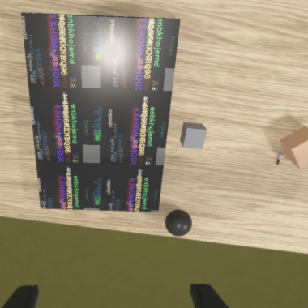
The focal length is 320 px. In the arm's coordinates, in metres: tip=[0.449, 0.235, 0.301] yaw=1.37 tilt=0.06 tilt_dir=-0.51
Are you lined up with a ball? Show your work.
Ball: at (178, 222)
Going straight down, the gripper lands at: (117, 114)
Gap right in the picture ≈ 0.088 m
Gap up in the picture ≈ -0.151 m
Picture right, in the arm's axes = (cos(yaw), sin(yaw)) = (cos(1.37), sin(1.37)) = (0.199, 0.980)
Picture up, in the arm's axes = (-sin(yaw), cos(yaw)) = (-0.980, 0.199)
Move = gap right · picture right + gap up · picture up = 0.088 · (0.199, 0.980) + (-0.151) · (-0.980, 0.199) = (0.165, 0.056) m
Goal = tip + move = (0.449, 0.235) + (0.165, 0.056) = (0.614, 0.291) m
Length of the move = √(0.165² + 0.056²) = 0.174 m
Lined up (within 0.02 m)? 0.174 ≥ 0.02, so no
